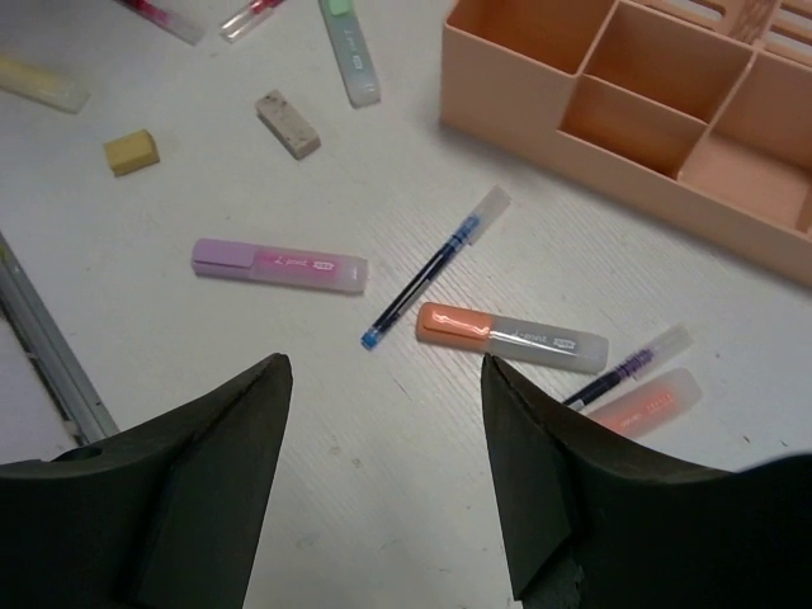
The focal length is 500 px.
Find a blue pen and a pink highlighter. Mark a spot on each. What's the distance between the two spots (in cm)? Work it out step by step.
Blue pen: pixel (495, 203), depth ≈ 34.0 cm
Pink highlighter: pixel (216, 259), depth ≈ 32.6 cm
Difference across the image ≈ 19.0 cm
Depth difference = 34.0 - 32.6 = 1.4 cm
Total distance = √(difference across the image² + depth difference²) = √(19.0² + 1.4²) = 19.1 cm
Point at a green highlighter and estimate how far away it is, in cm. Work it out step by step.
Pixel: (343, 24)
Edges: (336, 55), (366, 45)
Size in the image = √((366 - 336)² + (55 - 45)²) = 32 px
Actual size ≈ 2.4 cm
Distance from the camera = focal length × actual size / size in the image = 500 × 2.4 / 32 = 37.5 cm
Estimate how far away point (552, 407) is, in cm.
10.3
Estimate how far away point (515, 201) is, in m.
0.345
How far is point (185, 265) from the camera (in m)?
0.340
